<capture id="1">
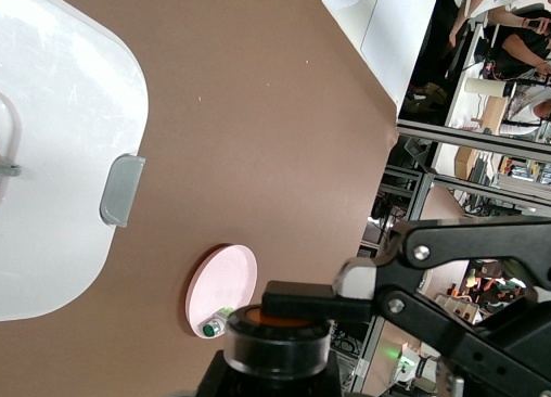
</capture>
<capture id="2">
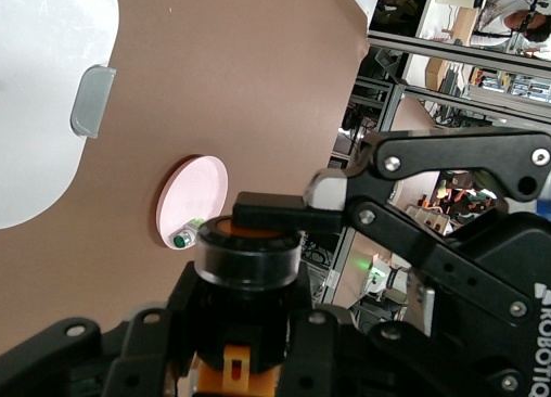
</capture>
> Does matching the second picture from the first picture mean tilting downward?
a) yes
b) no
a
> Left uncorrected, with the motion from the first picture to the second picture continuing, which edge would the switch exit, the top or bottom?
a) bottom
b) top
b
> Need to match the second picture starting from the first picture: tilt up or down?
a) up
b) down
b
